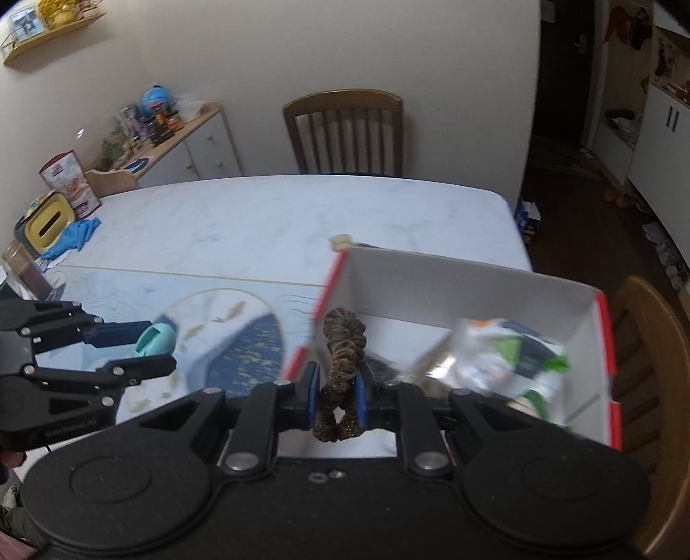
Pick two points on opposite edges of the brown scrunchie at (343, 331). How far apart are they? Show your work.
Physical size ≈ 6.4 cm
Opposite edges: (337, 440), (341, 307)
Apparent size = sqrt((341 - 337)^2 + (440 - 307)^2) = 133 px
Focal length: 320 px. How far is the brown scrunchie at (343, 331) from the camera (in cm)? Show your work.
Distance = focal length * physical size / apparent size = 320 * 6.4 / 133 = 15.4 cm
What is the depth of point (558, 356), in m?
0.243
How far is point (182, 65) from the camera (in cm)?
101.8
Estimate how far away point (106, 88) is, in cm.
85.2
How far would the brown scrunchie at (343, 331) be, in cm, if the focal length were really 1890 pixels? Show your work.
Distance = focal length * physical size / apparent size = 1890 * 6.4 / 133 = 90.9 cm
